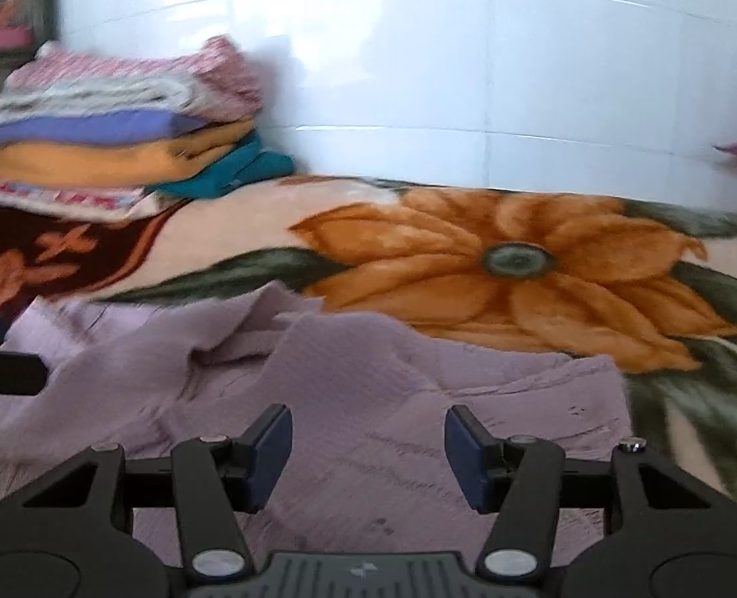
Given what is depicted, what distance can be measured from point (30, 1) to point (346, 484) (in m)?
1.15

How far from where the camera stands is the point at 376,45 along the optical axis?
73.8 cm

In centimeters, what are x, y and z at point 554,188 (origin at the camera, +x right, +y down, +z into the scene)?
(31.6, -18.8, 79.1)

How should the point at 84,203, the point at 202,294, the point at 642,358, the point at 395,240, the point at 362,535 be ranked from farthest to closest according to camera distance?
the point at 84,203 → the point at 395,240 → the point at 202,294 → the point at 642,358 → the point at 362,535

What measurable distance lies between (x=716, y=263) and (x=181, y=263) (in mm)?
637

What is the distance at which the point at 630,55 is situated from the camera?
65.3 centimetres

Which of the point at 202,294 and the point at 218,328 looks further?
the point at 202,294

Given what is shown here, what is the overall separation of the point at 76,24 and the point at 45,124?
35.3 centimetres

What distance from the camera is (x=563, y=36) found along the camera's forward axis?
667 millimetres

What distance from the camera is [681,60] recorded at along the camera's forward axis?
0.63 metres

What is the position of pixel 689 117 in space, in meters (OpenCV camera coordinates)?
(0.543, -0.309, 0.674)

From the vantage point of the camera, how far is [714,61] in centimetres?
61.3

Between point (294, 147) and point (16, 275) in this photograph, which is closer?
point (16, 275)

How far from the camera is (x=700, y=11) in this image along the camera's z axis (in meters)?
0.58

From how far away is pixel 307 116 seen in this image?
818 mm

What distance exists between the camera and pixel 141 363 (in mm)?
264

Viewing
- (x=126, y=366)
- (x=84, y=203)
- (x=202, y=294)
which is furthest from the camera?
(x=84, y=203)

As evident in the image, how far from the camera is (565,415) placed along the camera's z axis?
24.6 centimetres

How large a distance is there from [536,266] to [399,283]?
5.97 inches

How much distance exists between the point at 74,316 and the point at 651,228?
641mm

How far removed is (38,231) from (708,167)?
1.09m

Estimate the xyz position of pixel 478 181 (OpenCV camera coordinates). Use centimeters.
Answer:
(18.7, -20.0, 81.6)
